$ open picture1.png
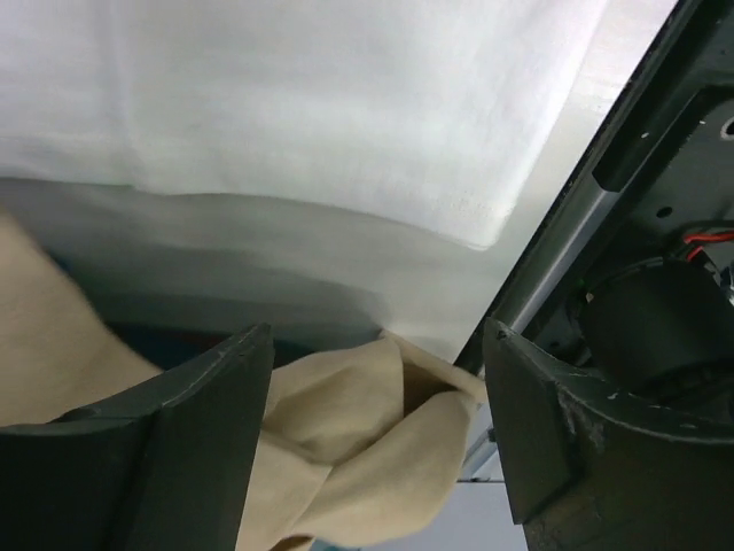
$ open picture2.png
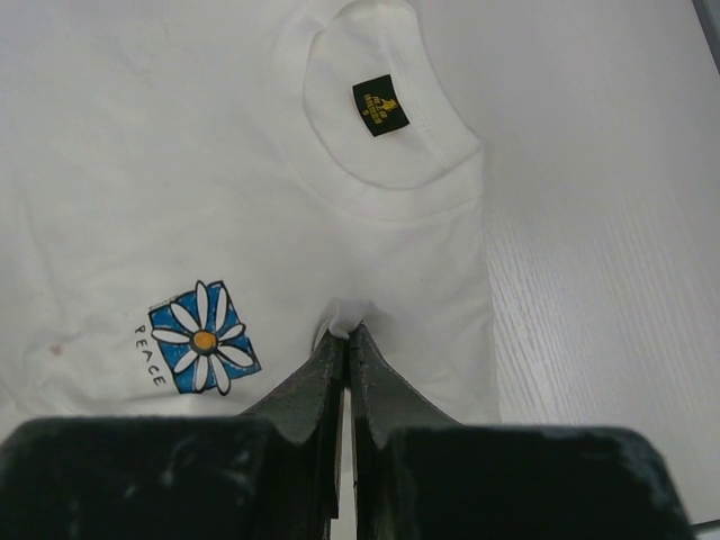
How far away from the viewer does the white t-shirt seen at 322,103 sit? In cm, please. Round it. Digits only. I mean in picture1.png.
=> 16
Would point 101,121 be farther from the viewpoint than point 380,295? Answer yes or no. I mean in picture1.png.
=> no
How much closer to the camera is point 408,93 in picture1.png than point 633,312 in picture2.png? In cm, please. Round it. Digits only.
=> 14
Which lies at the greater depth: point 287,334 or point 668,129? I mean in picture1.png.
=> point 287,334
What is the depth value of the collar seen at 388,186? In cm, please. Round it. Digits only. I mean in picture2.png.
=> 32
